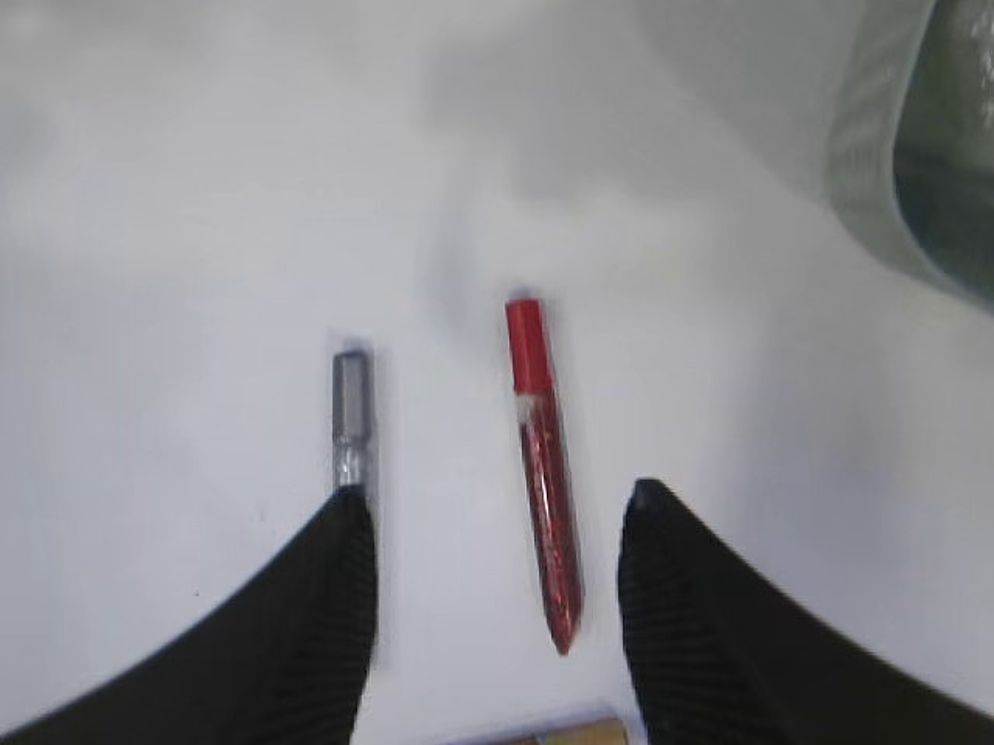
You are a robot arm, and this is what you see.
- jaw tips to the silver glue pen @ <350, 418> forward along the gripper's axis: 0.135 meters.
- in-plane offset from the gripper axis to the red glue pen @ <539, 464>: Right by 0.018 meters, down by 0.072 meters.
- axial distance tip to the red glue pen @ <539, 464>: 0.119 meters.
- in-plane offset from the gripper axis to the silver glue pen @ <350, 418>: Left by 0.048 meters, down by 0.062 meters.
